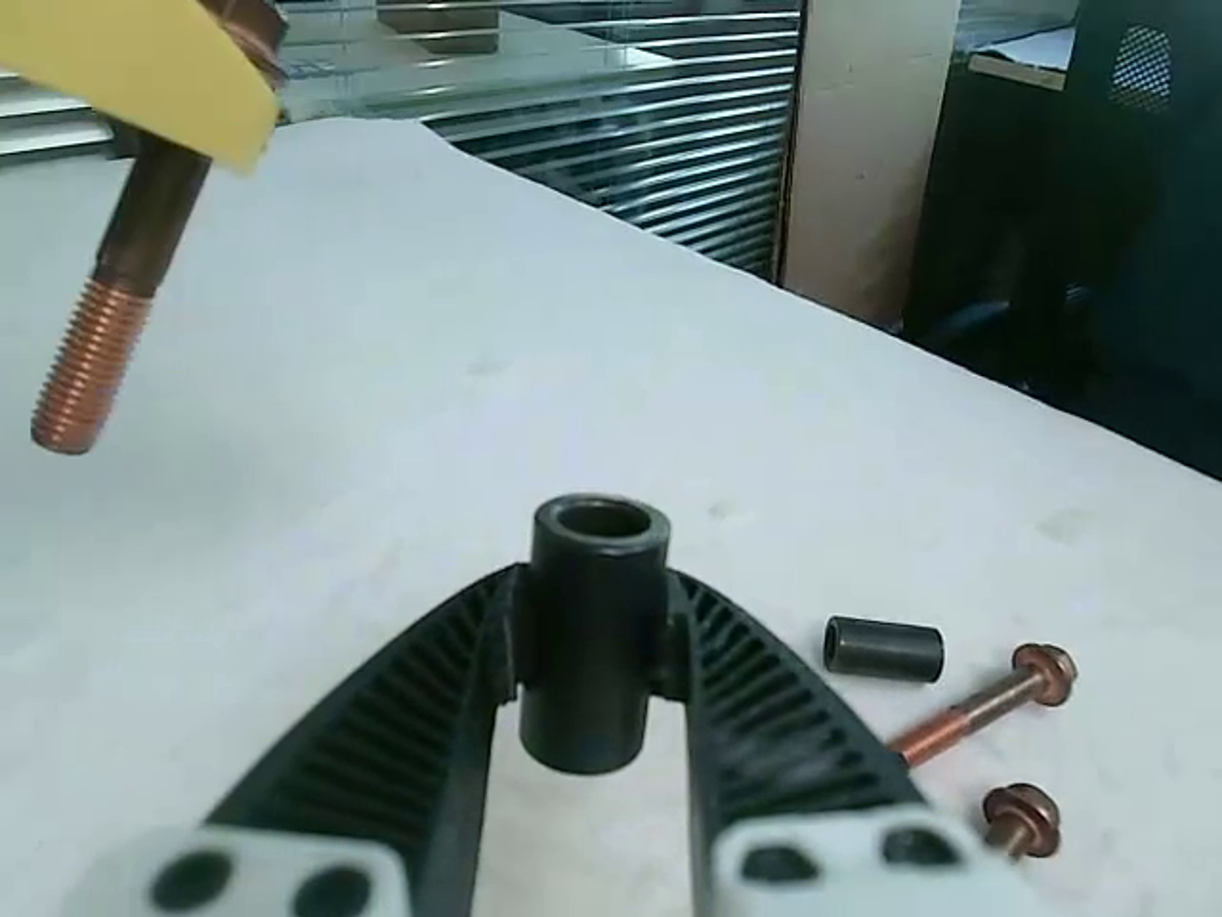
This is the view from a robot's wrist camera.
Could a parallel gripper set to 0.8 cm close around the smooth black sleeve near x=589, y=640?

No

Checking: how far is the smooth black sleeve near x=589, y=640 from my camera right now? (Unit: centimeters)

11.0 cm

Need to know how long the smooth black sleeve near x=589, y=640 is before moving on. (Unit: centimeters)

3.9 cm

